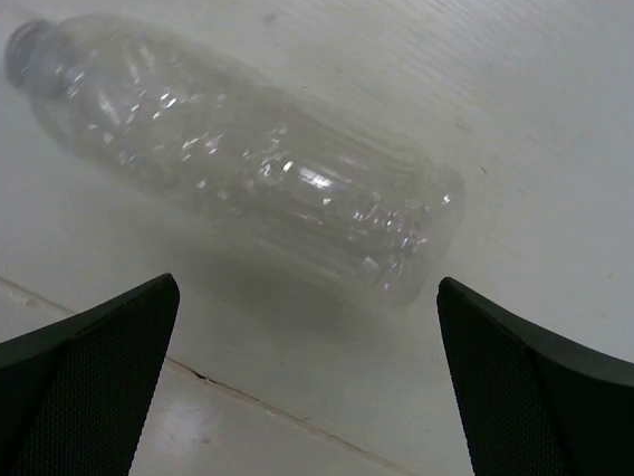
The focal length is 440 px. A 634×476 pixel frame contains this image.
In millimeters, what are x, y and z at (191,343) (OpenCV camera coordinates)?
(-76, 64, 267)

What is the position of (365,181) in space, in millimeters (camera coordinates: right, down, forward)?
(24, -28, 219)

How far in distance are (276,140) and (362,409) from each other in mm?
179

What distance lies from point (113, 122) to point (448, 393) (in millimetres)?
246

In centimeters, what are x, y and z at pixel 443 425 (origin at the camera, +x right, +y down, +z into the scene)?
(8.3, 12.2, 28.4)

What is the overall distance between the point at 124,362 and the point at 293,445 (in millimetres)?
215

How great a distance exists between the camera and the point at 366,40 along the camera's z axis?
192 mm

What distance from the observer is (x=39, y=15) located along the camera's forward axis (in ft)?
0.643

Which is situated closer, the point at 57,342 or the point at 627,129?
the point at 57,342

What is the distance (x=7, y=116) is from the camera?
8.50 inches

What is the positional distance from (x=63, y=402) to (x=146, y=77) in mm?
162

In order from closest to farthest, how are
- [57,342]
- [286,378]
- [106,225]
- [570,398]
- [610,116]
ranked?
[570,398] < [57,342] < [610,116] < [106,225] < [286,378]

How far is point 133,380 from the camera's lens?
0.117 metres

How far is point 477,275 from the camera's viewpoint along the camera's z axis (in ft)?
0.779

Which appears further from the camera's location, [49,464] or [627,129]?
[627,129]

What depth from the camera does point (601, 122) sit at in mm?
201

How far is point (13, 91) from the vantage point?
0.211m

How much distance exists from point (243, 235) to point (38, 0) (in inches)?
5.52

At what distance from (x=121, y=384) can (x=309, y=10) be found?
0.164 m

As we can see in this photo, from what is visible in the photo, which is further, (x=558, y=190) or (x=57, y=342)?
(x=558, y=190)

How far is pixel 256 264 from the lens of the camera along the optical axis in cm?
24.2

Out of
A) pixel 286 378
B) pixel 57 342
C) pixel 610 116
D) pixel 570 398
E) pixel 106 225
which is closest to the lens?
pixel 570 398

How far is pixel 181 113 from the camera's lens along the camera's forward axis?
8.27 inches
